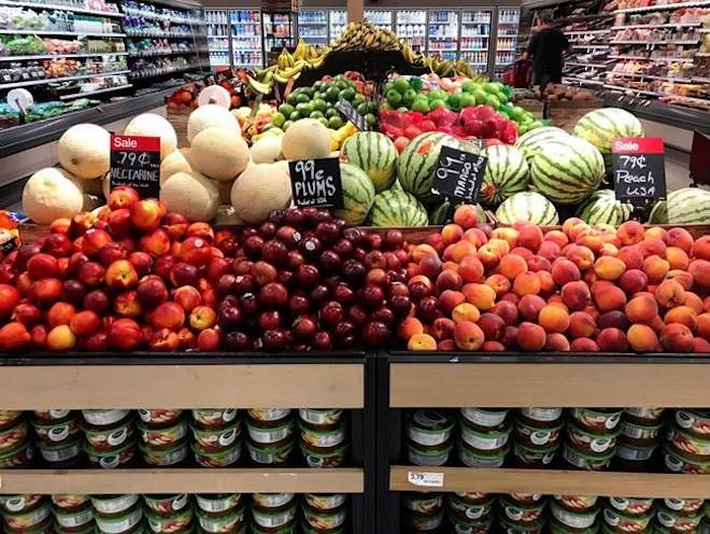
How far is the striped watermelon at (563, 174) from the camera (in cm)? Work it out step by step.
Endpoints: (530, 169), (605, 169)
Physical size ≈ 26.3 cm
Size in pixels = 605 − 530 = 75 px
Focal length ≈ 590 px
Distance from the camera = focal length × physical size / size in pixels = 590 × 26.3 / 75 = 206.9 cm
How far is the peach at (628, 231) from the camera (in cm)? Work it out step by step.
Endpoints: (616, 232), (644, 232)
Physical size ≈ 7.6 cm
Size in pixels = 644 − 616 = 28 px
Distance from the camera = focal length × physical size / size in pixels = 590 × 7.6 / 28 = 160.1 cm
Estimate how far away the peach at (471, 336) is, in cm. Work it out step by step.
Endpoints: (453, 336), (485, 336)
Physical size ≈ 7.4 cm
Size in pixels = 485 − 453 = 32 px
Distance from the camera = focal length × physical size / size in pixels = 590 × 7.4 / 32 = 136.4 cm
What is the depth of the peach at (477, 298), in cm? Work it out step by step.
Endpoints: (462, 293), (495, 293)
Physical size ≈ 8.3 cm
Size in pixels = 495 − 462 = 33 px
Distance from the camera = focal length × physical size / size in pixels = 590 × 8.3 / 33 = 148.4 cm
